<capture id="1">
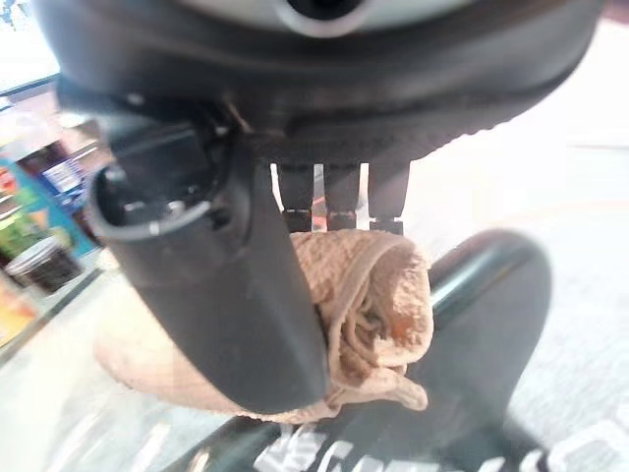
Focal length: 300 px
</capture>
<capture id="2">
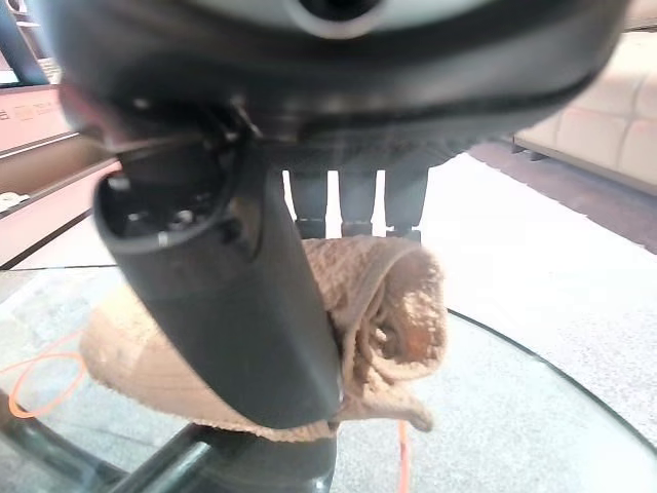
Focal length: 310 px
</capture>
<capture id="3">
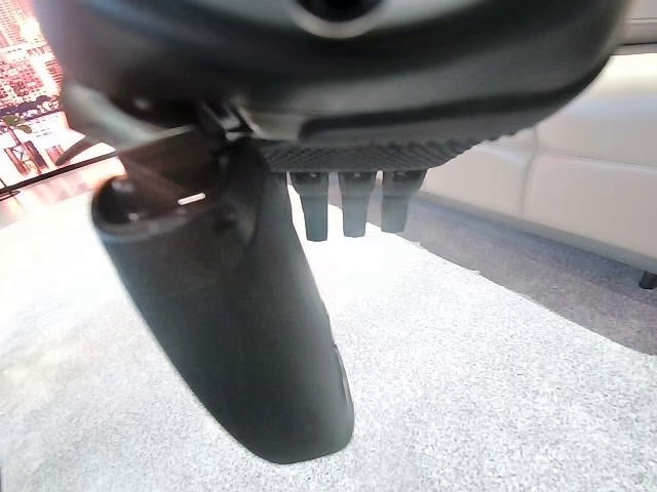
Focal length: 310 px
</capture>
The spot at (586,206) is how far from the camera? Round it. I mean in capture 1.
Its depth is about 18 centimetres.
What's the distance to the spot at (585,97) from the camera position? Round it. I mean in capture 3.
It's about 43 centimetres away.
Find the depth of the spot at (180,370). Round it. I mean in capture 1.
About 11 centimetres from the camera.
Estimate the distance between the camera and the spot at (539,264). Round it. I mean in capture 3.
The depth is 61 centimetres.
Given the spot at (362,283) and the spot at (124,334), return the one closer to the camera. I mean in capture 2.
It's the spot at (362,283).
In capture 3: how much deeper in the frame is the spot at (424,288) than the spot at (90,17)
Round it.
Something like 59 centimetres.
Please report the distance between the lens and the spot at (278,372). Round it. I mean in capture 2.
Somewhere near 7 centimetres.
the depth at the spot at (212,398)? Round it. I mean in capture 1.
10 centimetres or so.
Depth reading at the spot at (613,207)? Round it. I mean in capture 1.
Roughly 17 centimetres.
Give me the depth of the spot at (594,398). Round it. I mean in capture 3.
Approximately 38 centimetres.
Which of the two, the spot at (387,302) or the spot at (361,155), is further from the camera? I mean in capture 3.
The farther one is the spot at (387,302).
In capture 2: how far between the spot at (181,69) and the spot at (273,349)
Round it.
Straight line: 5 centimetres.
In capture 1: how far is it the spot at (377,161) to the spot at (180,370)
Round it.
approx 10 centimetres
